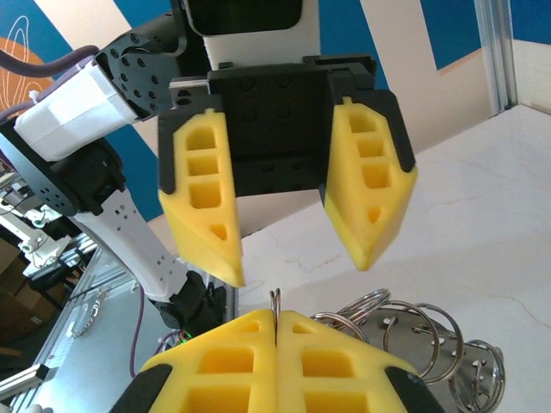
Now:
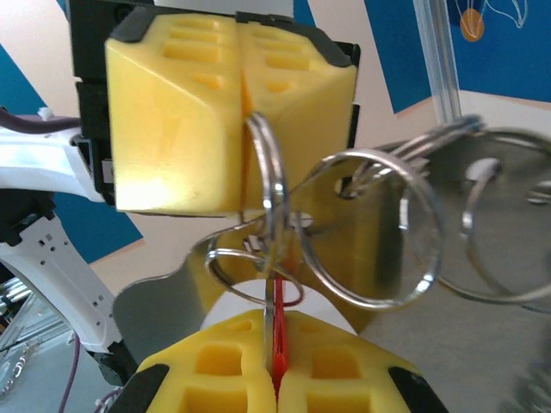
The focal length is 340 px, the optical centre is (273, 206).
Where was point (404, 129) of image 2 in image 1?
[448, 87]
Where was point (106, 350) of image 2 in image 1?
[167, 300]
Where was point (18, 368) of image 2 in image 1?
[95, 309]
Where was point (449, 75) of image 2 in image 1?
[503, 23]
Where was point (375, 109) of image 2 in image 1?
[416, 66]
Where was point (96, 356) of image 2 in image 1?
[157, 304]
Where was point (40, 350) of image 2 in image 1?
[111, 295]
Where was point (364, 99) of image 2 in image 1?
[405, 56]
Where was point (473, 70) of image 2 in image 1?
[531, 17]
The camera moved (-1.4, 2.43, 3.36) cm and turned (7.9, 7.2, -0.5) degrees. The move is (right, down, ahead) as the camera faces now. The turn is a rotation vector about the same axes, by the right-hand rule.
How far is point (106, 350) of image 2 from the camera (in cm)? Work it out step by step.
In image 1: (167, 300)
Lens distortion: small
With the camera's turn undone = (167, 300) rotated by (-7.9, -7.2, 0.5) degrees = (110, 358)
Shift in y = 358 - 350 = 8 px, too small to triangulate
Estimated depth ≈ 44.9 cm
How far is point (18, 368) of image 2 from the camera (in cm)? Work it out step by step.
In image 1: (95, 309)
Lens distortion: small
With the camera's turn undone = (95, 309) rotated by (-7.9, -7.2, 0.5) degrees = (23, 372)
Shift in x = 23 - 18 = 5 px, too small to triangulate
Estimated depth ≈ 75.7 cm
